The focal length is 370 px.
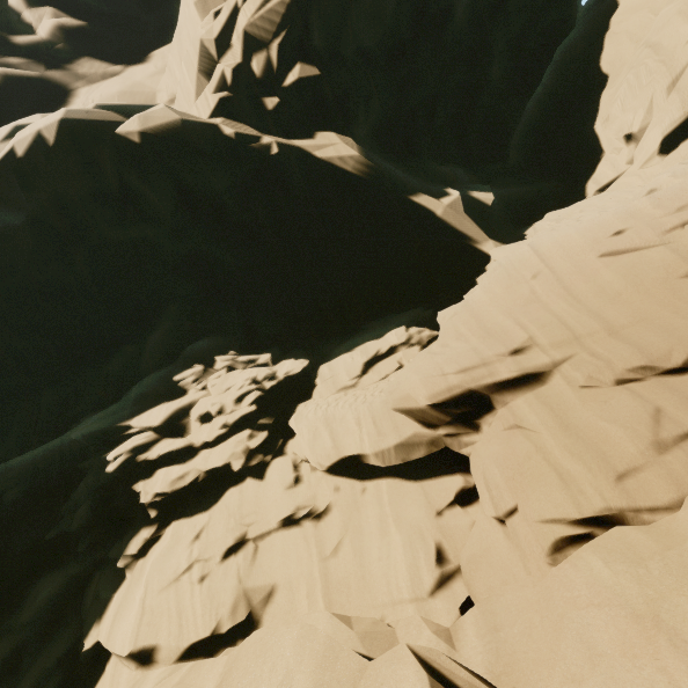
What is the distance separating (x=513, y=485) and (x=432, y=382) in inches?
113

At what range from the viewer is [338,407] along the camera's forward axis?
1223 centimetres

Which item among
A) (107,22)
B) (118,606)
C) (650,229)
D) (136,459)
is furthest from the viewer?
(107,22)

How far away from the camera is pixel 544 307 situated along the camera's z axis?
9958 millimetres

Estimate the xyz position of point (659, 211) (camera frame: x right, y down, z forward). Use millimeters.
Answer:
(8069, -3396, 9394)

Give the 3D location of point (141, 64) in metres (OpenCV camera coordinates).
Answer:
(-14.33, -19.85, 26.17)

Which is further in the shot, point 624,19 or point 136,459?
point 624,19

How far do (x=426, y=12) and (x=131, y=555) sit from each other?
28760 mm

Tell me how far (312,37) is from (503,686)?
24.7 metres

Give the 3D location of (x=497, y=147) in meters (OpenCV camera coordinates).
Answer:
(9.18, -11.76, 22.02)

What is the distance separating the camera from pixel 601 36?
56.3ft

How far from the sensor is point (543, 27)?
23.5 meters

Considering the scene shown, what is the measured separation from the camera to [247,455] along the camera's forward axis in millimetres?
11915

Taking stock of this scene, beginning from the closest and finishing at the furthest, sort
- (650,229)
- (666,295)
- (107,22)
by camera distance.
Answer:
1. (666,295)
2. (650,229)
3. (107,22)

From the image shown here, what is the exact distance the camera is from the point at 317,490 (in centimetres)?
1066

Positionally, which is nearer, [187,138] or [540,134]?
[187,138]

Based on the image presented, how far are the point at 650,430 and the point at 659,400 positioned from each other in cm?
84

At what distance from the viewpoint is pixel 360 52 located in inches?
801

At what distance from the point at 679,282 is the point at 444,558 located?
28.0ft

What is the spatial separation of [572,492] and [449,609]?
3.47 metres

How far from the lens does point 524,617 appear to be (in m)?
4.27

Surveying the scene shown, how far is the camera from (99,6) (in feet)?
94.9

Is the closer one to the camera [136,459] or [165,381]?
[136,459]
